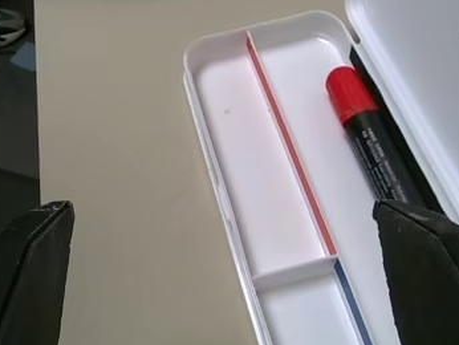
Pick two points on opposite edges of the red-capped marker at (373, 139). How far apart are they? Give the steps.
True size ≈ 1.6 cm
Edges: (353, 149), (388, 133)
Size in pixels = √((388 − 353)² + (149 − 133)²) = 38 px
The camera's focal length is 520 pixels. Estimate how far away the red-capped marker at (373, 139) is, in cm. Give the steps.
Depth = focal length × true size ÷ size in pixels = 520 × 1.6 ÷ 38 = 21.9 cm
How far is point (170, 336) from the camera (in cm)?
21.2
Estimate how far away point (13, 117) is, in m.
1.25
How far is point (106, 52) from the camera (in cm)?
29.8
